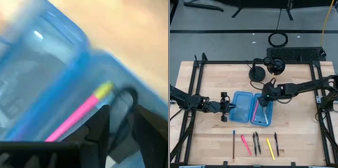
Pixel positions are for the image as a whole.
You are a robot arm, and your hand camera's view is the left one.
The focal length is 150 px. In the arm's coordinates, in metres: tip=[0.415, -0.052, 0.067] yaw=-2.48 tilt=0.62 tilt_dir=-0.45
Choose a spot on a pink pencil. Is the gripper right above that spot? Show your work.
Pink pencil: pixel (77, 116)
Going straight down, the gripper lands at: (133, 112)
Gap right in the picture ~ -0.068 m
Gap up in the picture ~ -0.006 m
Picture right, in the arm's axes = (cos(yaw), sin(yaw)) = (cos(-2.48), sin(-2.48)) = (-0.789, -0.614)
Picture up, in the arm's axes = (-sin(yaw), cos(yaw)) = (0.614, -0.789)
Move = gap right * picture right + gap up * picture up = -0.068 * (-0.789, -0.614) + (-0.006) * (0.614, -0.789) = (0.050, 0.046) m
New position = tip + move = (0.415, -0.052) + (0.050, 0.046) = (0.465, -0.006) m
Distance to move = sqrt(0.050**2 + 0.046**2) = 0.068 m
Lined up (within 0.02 m)? 0.068 >= 0.02, so no
